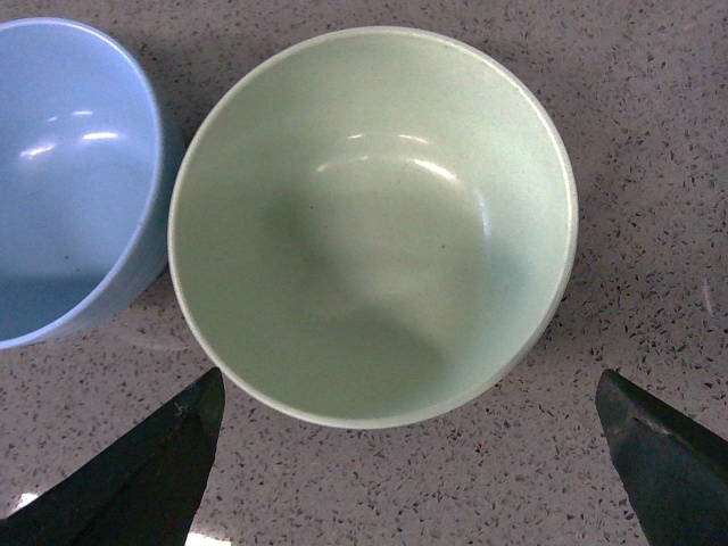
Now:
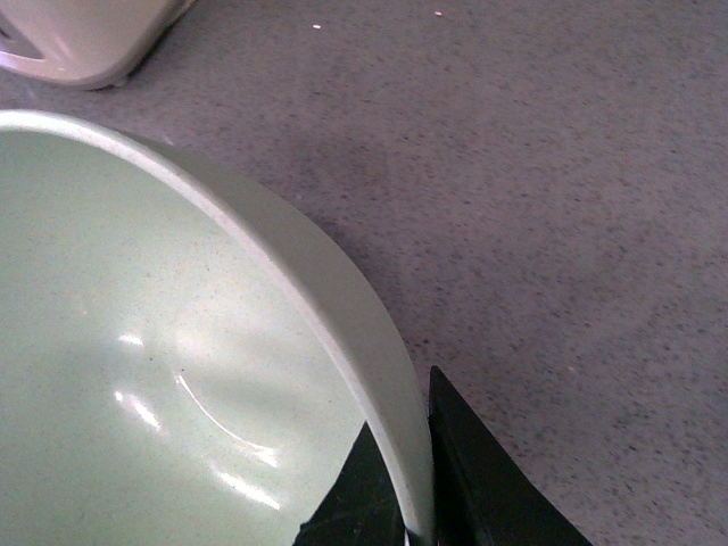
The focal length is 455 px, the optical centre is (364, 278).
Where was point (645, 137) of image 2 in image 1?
out of view
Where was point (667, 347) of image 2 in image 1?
[650, 54]
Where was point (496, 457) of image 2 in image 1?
on the gripper
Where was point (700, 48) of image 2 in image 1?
out of view
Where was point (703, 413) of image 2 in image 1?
[706, 115]
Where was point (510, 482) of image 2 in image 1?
on the gripper
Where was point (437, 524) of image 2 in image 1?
on the gripper
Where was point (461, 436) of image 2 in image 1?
on the gripper
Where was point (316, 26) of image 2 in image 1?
out of view
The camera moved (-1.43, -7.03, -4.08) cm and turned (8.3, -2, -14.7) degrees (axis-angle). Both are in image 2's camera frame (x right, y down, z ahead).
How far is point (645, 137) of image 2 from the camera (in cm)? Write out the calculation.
Match in image 1: out of view, so can't triangulate
Depth ≈ 28.3 cm
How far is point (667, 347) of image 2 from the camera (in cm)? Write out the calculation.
Match in image 1: (650, 54)
Lens distortion: small
Without the rotation = (650, 54) rotated by (-8.3, 2, 14.7) degrees = (697, 204)
Parallax in y = 204 - 347 = -143 px
Pixels from centre = 204 - 278 = -74 px
Depth = (focal length * move down - pixels from centre * move ahead) / parallax = (455 * (-7.03) - (-74) * (-4.08)) / (-143) = (-3198.65 - 301.92) / (-143) = -3500.57 / (-143) = 24.5 cm
